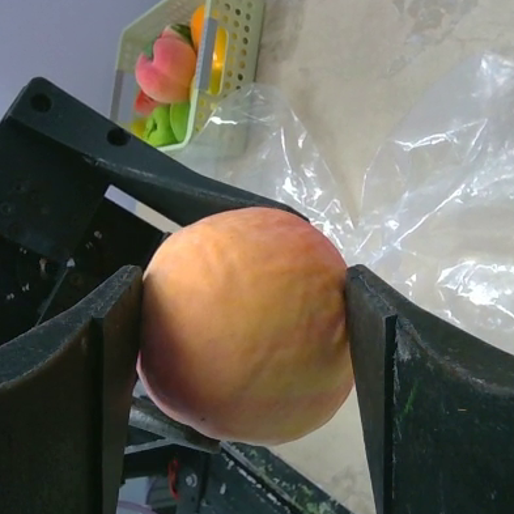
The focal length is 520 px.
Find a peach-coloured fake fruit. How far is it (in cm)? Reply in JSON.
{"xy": [245, 359], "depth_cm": 12.7}
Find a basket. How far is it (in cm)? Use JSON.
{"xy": [233, 9], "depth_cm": 58.8}
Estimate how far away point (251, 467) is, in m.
0.530
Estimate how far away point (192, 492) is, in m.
0.589
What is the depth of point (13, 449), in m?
0.063
